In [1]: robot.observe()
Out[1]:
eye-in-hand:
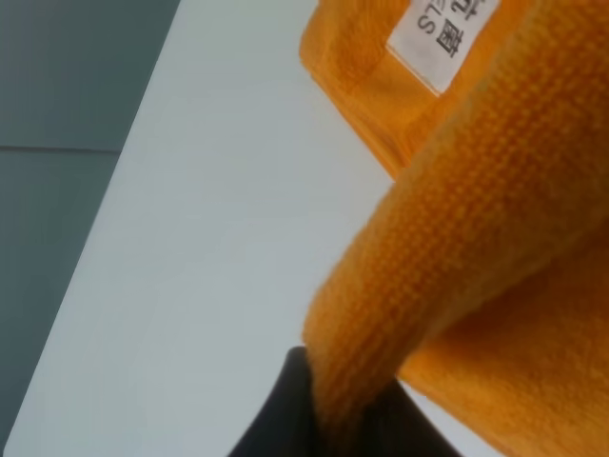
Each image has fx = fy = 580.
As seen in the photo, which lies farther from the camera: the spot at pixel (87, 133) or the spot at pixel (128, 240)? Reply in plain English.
The spot at pixel (87, 133) is farther.
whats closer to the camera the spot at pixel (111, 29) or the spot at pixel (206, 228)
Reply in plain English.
The spot at pixel (206, 228) is closer to the camera.
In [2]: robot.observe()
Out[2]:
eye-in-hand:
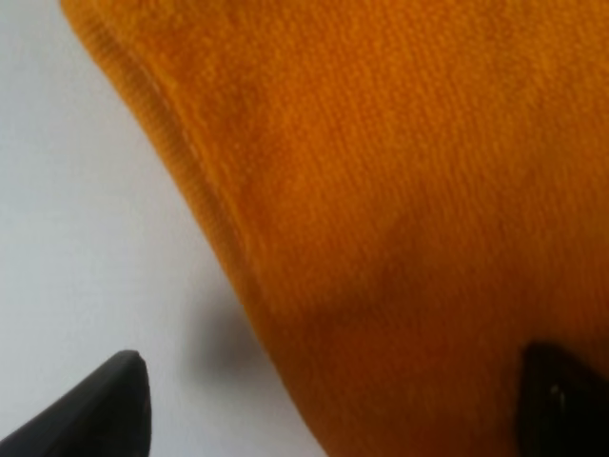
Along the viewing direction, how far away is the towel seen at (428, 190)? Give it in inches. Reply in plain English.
It's roughly 4.2 inches from the lens.
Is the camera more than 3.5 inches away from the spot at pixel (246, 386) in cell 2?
yes
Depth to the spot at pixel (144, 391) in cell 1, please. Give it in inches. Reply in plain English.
I'd say 14.1 inches.
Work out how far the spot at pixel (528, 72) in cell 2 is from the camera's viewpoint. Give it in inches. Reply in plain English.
4.1 inches, roughly.
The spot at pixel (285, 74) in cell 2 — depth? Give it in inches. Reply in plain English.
Approximately 4.2 inches.
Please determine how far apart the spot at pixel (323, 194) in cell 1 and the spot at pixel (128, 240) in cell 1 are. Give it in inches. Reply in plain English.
Close to 5.9 inches.
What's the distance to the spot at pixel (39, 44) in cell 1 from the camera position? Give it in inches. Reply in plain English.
The spot at pixel (39, 44) in cell 1 sits about 15.6 inches away.
